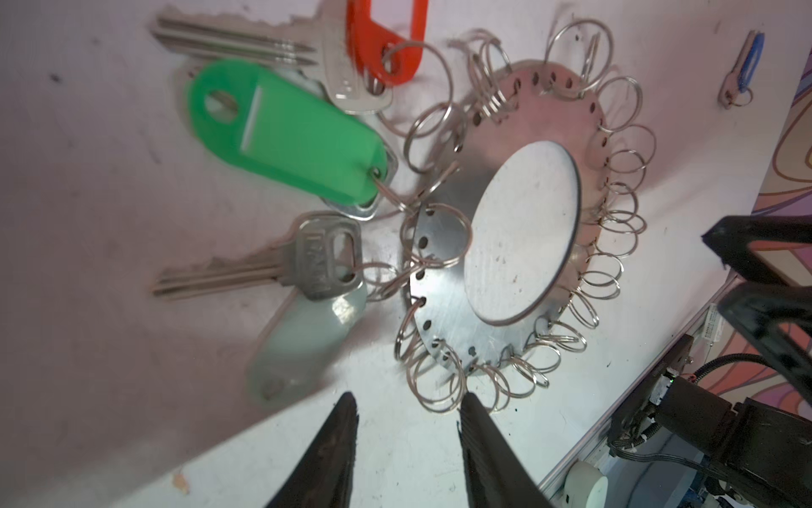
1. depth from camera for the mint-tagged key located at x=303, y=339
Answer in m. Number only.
0.093
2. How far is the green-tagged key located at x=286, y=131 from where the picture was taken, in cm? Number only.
7.1
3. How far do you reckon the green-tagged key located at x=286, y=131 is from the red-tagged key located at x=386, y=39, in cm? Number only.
3.6
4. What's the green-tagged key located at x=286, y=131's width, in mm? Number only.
23
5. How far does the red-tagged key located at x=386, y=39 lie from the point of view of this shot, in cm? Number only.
7.7
